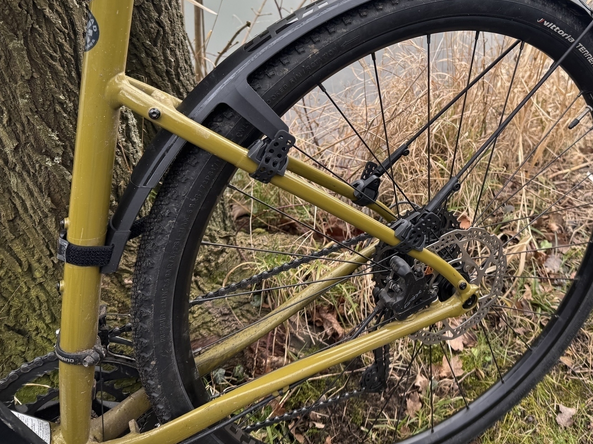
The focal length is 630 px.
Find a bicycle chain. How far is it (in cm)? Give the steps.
Position in the image: (277, 269)
Edge pixels: (191, 303), (369, 235)
Apparent span = sqrt((369 - 191)^2 + (303 - 235)^2) = 191 px
Real span ≈ 25.4 cm
Distance = focal length * real span / apparent span = 630 * 25.4 / 191 = 83.8 cm
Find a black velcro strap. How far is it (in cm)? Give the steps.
Position in the image: (83, 254)
Edge pixels: (57, 250), (110, 257)
Apparent span = sqrt((110 - 57)^2 + (257 - 250)^2) = 53 px
Real span ≈ 5.4 cm
Distance = focal length * real span / apparent span = 630 * 5.4 / 53 = 64.2 cm
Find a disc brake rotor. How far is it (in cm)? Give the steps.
Position in the image: (475, 270)
Edge pixels: (448, 340), (484, 229)
Apparent span = sqrt((484 - 448)^2 + (340 - 229)^2) = 117 px
Real span ≈ 16.0 cm
Distance = focal length * real span / apparent span = 630 * 16.0 / 117 = 86.2 cm
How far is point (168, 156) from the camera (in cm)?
62.2
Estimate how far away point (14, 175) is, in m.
0.774
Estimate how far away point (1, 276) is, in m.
0.833
